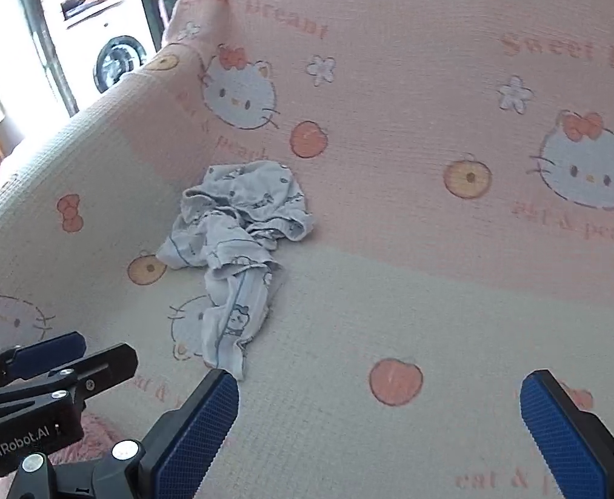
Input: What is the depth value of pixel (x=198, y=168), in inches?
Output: About 22.9 inches from the camera.
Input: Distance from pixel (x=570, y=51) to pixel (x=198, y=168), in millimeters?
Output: 567 millimeters or so.
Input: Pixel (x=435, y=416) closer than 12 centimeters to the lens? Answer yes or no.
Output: no
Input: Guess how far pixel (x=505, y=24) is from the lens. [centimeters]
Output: It's roughly 36.2 centimeters from the lens.
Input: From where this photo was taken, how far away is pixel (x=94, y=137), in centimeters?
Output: Its depth is about 44.3 centimeters.
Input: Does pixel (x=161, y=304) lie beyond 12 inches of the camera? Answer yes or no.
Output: yes
